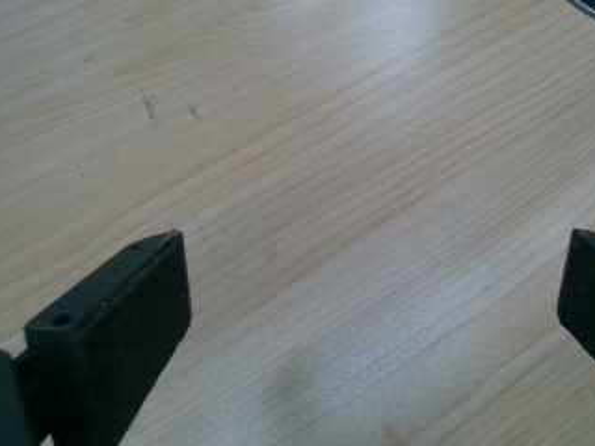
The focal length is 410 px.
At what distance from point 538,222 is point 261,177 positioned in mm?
117

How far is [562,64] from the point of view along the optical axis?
18.3cm

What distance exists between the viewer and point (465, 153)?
17.0 cm

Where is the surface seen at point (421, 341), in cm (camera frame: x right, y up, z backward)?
(4.2, -4.0, -13.5)

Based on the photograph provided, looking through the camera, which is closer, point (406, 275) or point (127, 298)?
point (127, 298)

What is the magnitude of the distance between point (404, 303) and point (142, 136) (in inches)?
6.24

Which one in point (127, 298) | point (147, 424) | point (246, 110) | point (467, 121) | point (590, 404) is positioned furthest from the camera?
point (246, 110)

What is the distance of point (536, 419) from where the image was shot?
4.56 inches

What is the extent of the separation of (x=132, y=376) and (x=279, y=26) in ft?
0.731

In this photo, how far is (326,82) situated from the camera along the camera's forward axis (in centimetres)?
21.0

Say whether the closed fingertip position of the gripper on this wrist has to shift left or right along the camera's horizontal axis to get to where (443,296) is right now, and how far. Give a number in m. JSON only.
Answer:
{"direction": "right", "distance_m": 0.034}

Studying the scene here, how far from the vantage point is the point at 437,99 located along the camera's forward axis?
188 millimetres

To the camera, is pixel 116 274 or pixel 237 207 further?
pixel 237 207

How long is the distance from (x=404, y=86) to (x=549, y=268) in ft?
0.361

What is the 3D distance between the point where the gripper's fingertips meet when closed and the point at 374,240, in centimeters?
4.7

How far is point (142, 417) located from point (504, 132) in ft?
0.597

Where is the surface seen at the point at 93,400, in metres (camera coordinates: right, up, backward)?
(-0.031, -0.028, -0.065)

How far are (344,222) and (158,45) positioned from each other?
178 millimetres

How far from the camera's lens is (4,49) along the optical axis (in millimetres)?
291

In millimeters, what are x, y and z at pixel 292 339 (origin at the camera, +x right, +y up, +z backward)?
(-1, -42, -145)

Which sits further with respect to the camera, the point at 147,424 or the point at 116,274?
the point at 147,424

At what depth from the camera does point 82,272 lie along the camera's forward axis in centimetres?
18.0

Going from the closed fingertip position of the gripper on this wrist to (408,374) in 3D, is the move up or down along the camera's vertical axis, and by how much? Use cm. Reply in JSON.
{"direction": "down", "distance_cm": 4.3}

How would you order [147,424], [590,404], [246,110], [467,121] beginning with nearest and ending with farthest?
1. [590,404]
2. [147,424]
3. [467,121]
4. [246,110]

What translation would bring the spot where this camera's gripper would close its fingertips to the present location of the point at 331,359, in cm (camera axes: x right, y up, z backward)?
(-0.7, -4.0, -2.6)

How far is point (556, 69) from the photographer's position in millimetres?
182

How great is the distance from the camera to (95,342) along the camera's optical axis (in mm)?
65
